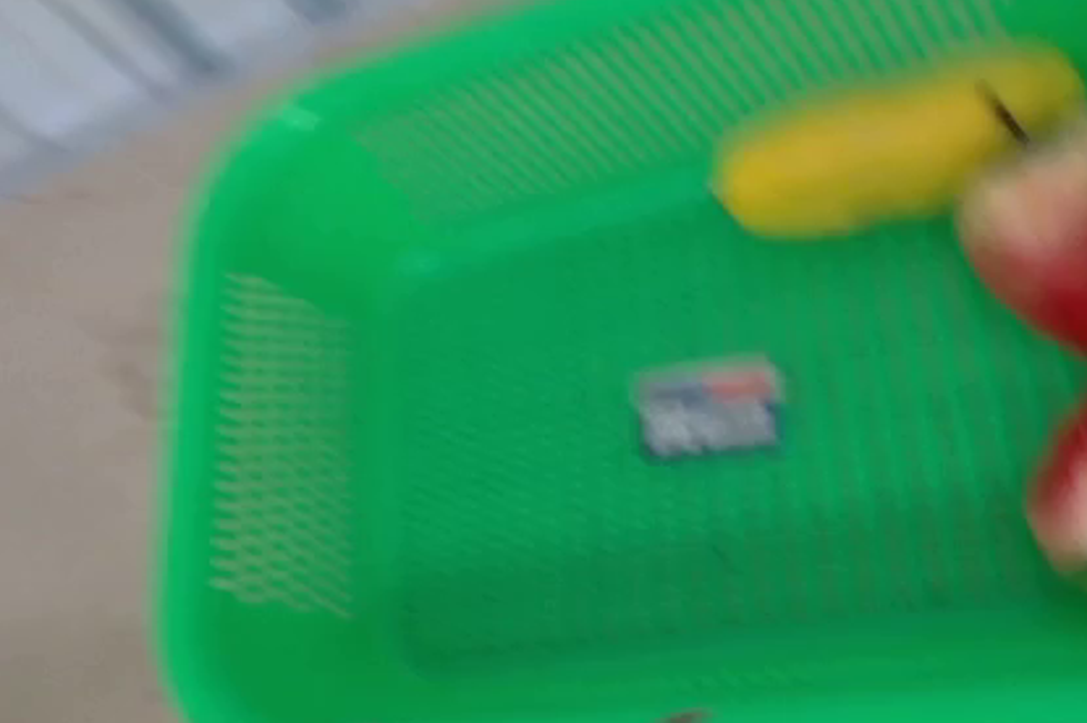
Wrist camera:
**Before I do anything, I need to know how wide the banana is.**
Roughly 1.9 in.

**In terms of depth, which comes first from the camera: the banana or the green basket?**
The banana.

